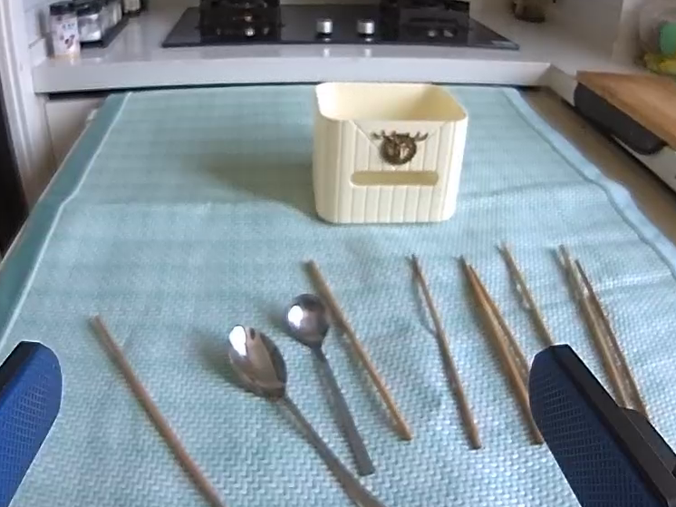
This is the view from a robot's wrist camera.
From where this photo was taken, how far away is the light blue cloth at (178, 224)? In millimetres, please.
Looks like 635 mm.
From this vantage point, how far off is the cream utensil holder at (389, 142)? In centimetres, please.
That's 58.5 cm.
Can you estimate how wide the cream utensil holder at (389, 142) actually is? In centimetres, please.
About 16.4 cm, judging by the image.
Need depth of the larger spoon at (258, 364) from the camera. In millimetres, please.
Roughly 424 mm from the viewpoint.
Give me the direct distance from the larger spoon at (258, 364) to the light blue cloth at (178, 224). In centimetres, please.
It comes to 25.5 cm.
